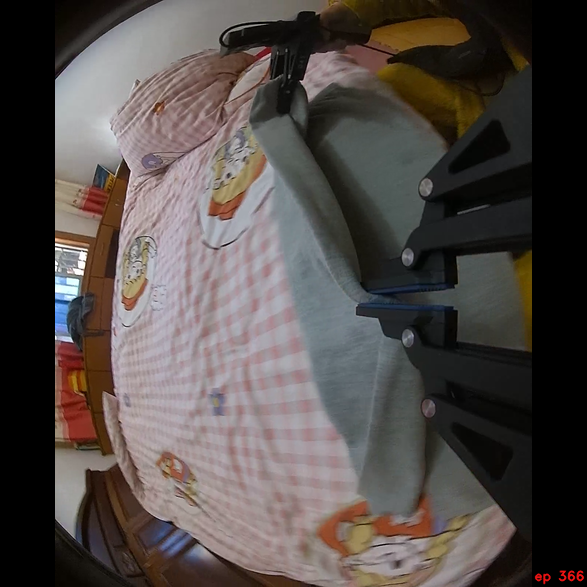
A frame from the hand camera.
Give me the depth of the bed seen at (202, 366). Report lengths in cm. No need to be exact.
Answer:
It's roughly 38 cm from the lens.
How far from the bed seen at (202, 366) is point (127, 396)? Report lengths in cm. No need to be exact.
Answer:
That's roughly 56 cm.
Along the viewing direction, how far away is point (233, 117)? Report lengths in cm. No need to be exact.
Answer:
It's 45 cm away.
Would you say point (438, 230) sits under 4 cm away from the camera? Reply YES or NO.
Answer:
NO
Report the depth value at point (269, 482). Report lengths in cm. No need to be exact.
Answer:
That's 26 cm.
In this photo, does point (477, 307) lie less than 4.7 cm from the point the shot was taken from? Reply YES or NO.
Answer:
NO
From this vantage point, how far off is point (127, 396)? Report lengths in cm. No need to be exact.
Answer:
Around 58 cm.
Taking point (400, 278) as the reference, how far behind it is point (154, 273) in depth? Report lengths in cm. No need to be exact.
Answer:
Point (154, 273) sits 52 cm further back.
